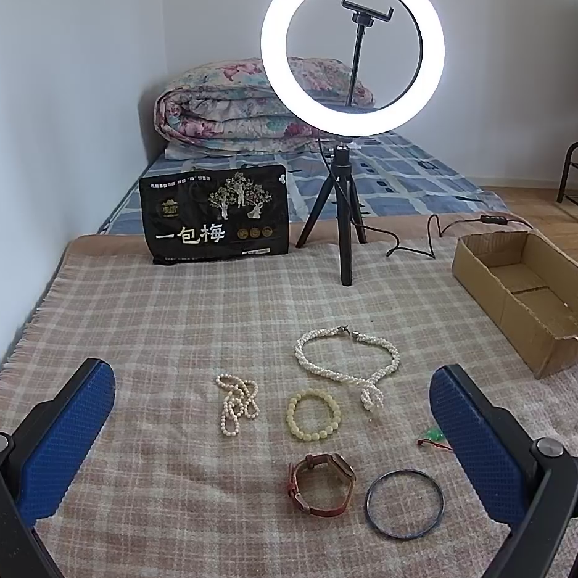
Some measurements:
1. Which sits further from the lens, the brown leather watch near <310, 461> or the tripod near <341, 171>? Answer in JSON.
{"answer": "tripod"}
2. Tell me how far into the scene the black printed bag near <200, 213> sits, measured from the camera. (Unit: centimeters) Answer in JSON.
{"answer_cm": 59.4}
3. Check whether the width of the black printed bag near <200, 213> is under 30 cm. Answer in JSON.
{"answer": true}
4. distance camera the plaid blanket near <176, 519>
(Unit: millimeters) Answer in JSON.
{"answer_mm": 254}
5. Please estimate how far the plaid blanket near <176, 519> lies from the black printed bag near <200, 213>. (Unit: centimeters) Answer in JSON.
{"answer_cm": 44.6}
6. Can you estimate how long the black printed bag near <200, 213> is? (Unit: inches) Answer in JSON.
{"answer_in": 9.2}
